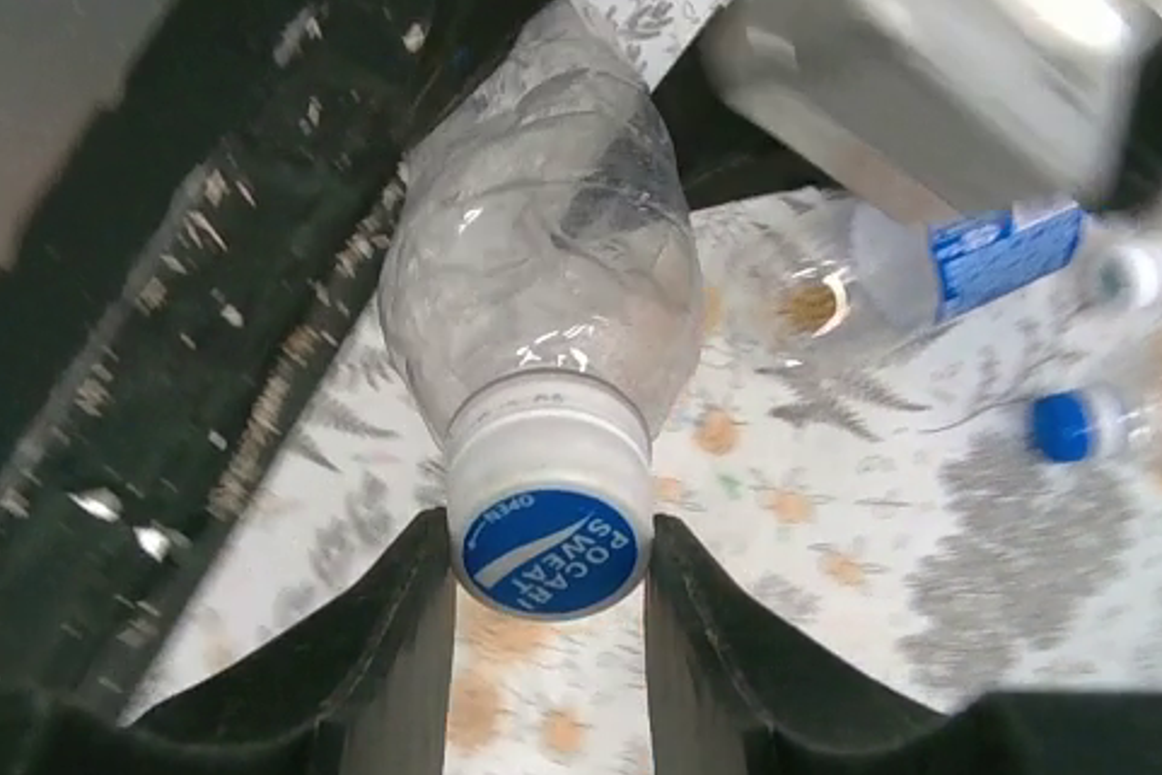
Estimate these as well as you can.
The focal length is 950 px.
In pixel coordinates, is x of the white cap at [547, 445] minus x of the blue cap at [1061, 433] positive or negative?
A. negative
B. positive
A. negative
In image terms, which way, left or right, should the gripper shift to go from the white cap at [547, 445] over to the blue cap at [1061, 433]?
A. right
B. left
A. right
